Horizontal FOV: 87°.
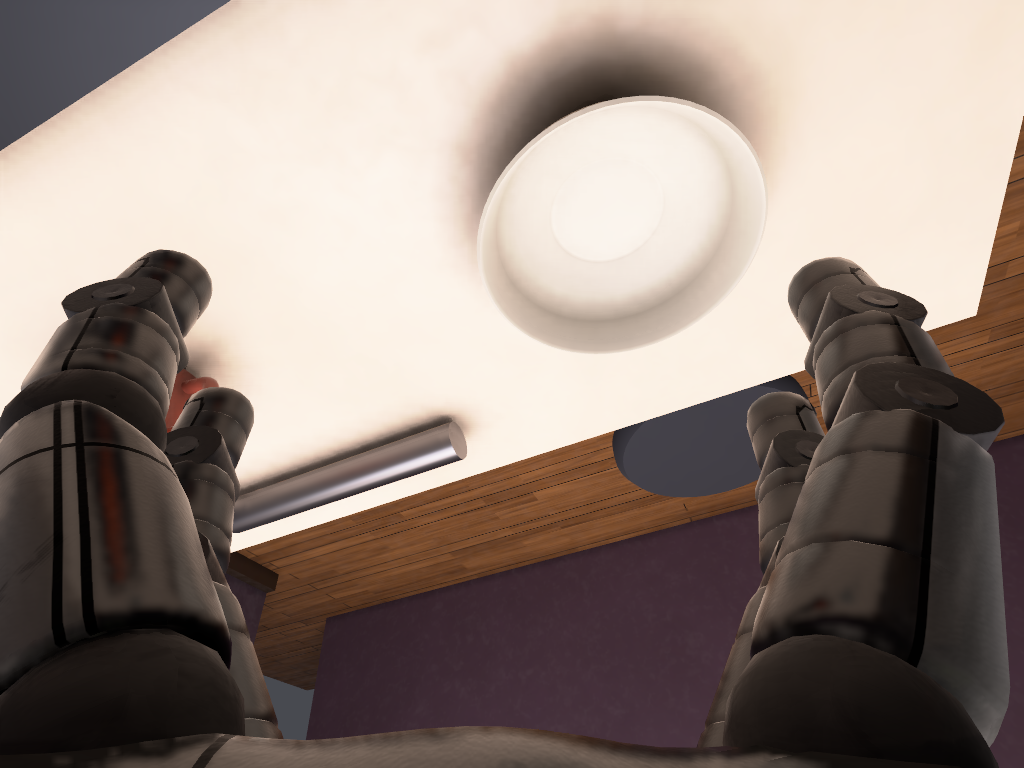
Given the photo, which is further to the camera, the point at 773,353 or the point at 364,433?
the point at 364,433

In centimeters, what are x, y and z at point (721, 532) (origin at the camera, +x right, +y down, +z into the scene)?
(93.3, 66.2, 242.4)

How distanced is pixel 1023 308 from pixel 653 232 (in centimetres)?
198.4

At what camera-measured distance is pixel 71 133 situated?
30.4 cm

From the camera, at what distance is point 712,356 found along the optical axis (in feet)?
1.521

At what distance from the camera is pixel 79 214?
0.338 meters

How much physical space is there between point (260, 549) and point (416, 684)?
0.969 m

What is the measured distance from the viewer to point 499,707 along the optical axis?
92.70 inches

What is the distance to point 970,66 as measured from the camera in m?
0.309

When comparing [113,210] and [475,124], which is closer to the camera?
[475,124]

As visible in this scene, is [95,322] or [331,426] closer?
[95,322]

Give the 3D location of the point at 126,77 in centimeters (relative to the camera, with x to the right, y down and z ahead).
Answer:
(-20.3, -16.1, 28.6)

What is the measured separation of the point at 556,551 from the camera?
2.639m

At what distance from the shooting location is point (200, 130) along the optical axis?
307 millimetres

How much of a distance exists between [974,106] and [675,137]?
0.185 m

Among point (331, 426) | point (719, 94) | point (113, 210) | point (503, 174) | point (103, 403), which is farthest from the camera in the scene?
point (331, 426)

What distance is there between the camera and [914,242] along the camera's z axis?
1.289 ft

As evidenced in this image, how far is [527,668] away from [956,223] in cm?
245.8

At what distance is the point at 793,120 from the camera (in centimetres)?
32.4

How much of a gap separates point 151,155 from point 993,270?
2.031 metres

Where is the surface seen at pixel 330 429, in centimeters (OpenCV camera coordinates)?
(-16.7, 4.2, 50.1)

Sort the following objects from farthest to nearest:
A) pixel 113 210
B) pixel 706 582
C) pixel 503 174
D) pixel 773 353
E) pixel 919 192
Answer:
1. pixel 706 582
2. pixel 773 353
3. pixel 919 192
4. pixel 113 210
5. pixel 503 174

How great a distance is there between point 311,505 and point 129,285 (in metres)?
0.461
